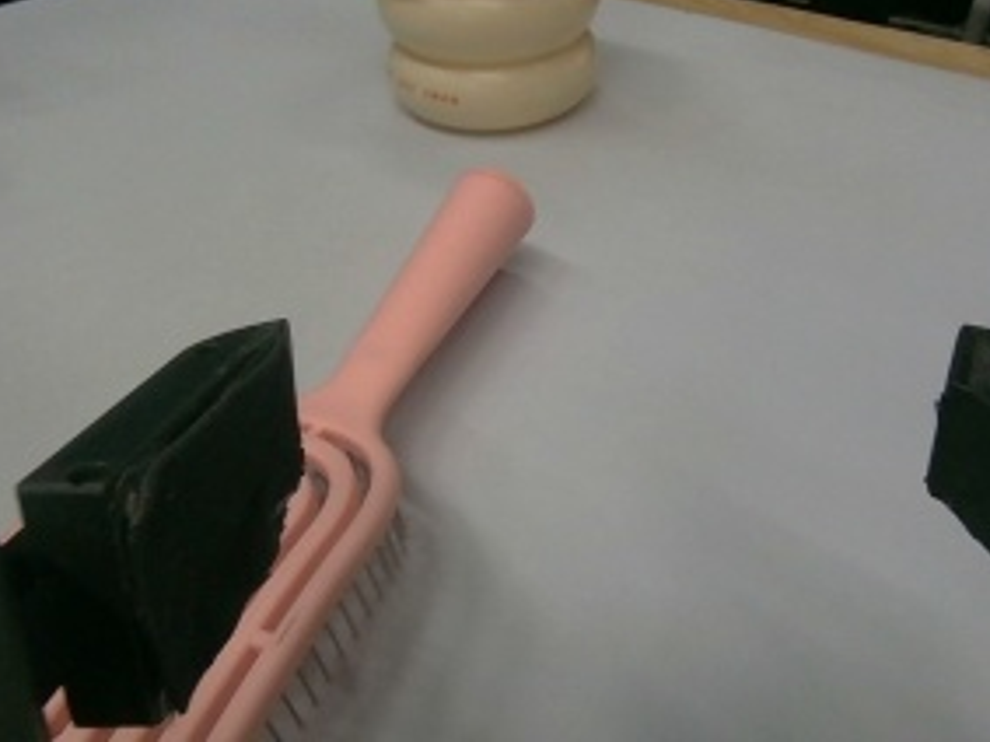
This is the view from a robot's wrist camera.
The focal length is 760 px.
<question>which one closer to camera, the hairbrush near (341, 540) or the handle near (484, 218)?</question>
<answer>The hairbrush</answer>
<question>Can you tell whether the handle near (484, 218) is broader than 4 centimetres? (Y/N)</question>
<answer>N</answer>
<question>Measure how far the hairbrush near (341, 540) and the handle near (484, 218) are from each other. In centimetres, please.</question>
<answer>11.6 centimetres</answer>
